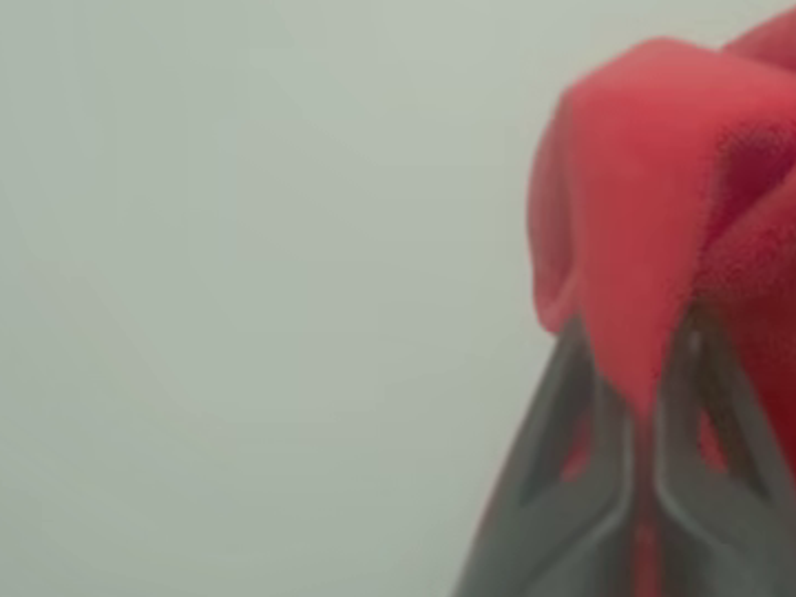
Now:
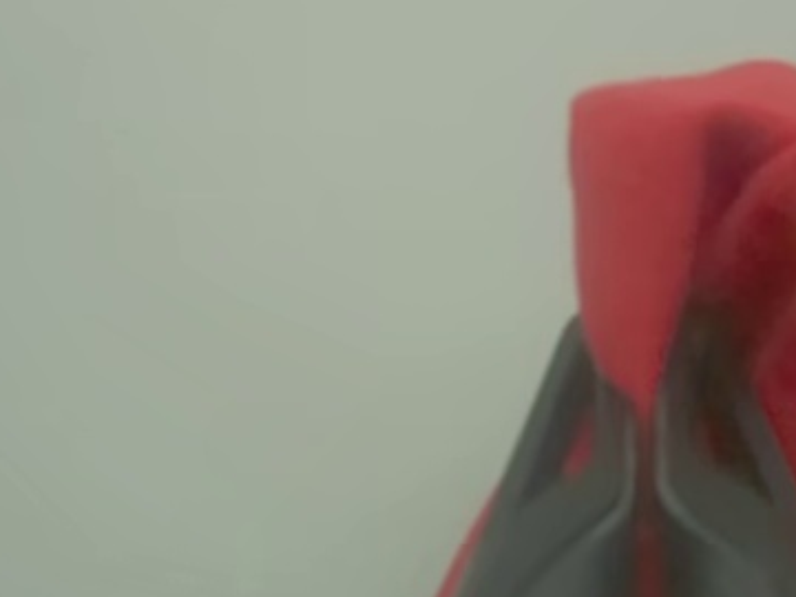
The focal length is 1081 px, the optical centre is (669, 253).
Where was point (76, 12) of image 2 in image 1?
out of view
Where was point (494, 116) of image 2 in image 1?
[600, 50]
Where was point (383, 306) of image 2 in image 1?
[483, 237]
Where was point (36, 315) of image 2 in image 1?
[149, 227]
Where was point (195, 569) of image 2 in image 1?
[292, 488]
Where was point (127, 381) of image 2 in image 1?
[233, 298]
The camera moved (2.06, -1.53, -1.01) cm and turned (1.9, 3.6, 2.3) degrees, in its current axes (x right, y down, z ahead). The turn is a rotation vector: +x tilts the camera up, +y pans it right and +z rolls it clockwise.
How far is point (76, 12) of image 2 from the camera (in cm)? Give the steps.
Same point in image 1: out of view, so can't triangulate
Depth: about 50.4 cm
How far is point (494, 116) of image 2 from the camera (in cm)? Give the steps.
Same point in image 1: (600, 50)
Lens distortion: small
Without the rotation = (600, 50) rotated by (-1.9, -3.6, -2.3) degrees = (525, 90)
Disparity in x = 525 - 494 = 31 px
Pixels from centre = 525 - 669 = -144 px
Depth = (focal length * move right - pixels from centre * move ahead) / disparity = (1081 * 2.06 - (-144) * (-1.01)) / 31 = (2226.86 - 145.44) / 31 = 2081.42 / 31 = 67.1 cm
